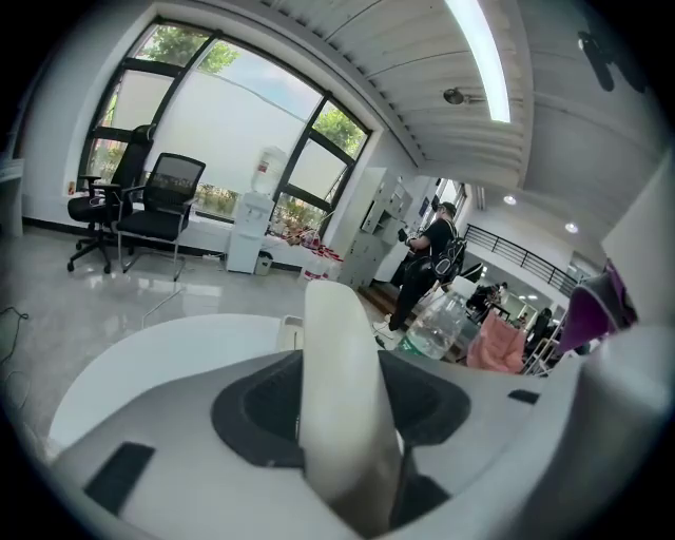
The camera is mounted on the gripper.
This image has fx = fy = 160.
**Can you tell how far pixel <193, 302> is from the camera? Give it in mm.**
Somewhere near 934 millimetres.

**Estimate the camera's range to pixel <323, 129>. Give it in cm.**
Around 182 centimetres.

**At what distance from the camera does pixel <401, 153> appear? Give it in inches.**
About 93 inches.

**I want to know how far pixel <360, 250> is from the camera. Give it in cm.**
It's 229 centimetres away.

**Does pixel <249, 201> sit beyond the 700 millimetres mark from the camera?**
Yes.

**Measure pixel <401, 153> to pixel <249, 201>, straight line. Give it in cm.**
Straight line: 265 centimetres.

